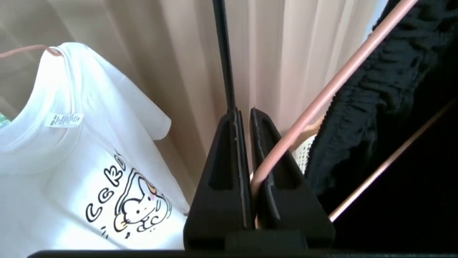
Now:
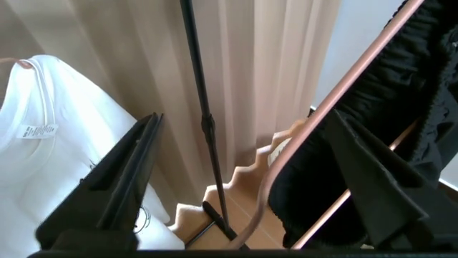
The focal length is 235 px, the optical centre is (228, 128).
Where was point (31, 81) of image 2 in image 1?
[60, 69]
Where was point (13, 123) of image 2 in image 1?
[41, 112]
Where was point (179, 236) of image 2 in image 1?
hidden
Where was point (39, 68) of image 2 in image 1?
[67, 55]
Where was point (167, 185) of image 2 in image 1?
[188, 175]
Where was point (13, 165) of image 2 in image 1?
[40, 153]
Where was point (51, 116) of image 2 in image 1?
[77, 105]
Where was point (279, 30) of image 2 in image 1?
[313, 19]
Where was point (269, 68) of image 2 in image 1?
[299, 60]
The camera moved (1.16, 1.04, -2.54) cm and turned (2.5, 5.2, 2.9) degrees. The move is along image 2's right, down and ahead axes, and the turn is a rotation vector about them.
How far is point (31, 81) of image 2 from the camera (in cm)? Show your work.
In image 1: (60, 69)
Lens distortion: small
With the camera's turn undone = (60, 69) rotated by (-2.5, -5.2, -2.9) degrees = (25, 85)
Shift in x = 25 - 31 = -6 px, too small to triangulate
Depth ~ 37.2 cm
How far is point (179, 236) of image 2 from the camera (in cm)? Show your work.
In image 1: hidden, so can't triangulate
Depth ~ 116.0 cm
